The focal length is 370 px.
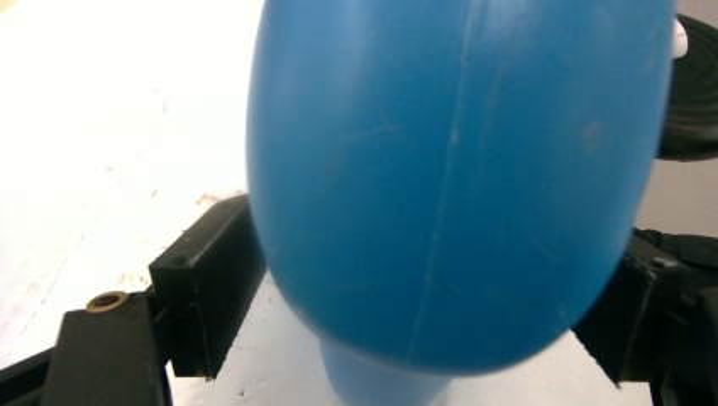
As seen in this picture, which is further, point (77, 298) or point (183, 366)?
point (77, 298)

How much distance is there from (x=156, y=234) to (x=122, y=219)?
2.5 cm

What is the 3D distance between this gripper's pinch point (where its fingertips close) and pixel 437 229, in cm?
6.1

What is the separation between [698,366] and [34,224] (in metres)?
0.29

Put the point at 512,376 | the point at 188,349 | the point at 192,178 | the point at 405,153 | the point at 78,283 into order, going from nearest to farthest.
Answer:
the point at 405,153
the point at 188,349
the point at 512,376
the point at 78,283
the point at 192,178

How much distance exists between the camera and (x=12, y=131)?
0.828 ft

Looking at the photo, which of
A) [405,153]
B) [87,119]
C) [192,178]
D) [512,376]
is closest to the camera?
[405,153]

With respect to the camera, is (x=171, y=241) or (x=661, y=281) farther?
(x=171, y=241)

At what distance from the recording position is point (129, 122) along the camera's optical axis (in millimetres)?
256

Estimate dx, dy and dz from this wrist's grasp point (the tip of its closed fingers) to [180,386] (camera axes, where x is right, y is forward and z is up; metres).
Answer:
(-0.092, 0.054, -0.077)

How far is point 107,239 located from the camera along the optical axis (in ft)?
0.68

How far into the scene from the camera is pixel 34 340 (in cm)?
17.9

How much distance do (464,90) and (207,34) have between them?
32.2 centimetres

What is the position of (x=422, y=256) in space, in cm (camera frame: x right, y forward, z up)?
(0.9, 5.5, -0.8)

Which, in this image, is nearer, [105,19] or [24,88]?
[24,88]

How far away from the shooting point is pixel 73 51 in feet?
0.98

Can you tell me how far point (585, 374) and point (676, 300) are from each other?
12.8cm

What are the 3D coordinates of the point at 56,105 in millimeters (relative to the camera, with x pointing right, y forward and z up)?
(-220, 265, 71)

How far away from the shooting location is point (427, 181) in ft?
0.17

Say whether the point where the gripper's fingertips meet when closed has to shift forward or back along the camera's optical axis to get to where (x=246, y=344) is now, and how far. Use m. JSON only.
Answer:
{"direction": "forward", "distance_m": 0.064}

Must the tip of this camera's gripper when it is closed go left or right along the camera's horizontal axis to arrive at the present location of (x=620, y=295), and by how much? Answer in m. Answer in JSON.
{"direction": "right", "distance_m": 0.042}

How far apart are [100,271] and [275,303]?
0.10 metres

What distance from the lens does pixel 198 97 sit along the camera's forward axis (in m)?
0.27

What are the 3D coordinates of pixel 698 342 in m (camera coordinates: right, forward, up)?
(0.058, 0.062, -0.024)

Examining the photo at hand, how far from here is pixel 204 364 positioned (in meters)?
0.07

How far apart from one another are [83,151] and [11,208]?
0.169 feet

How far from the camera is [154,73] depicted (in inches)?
11.12
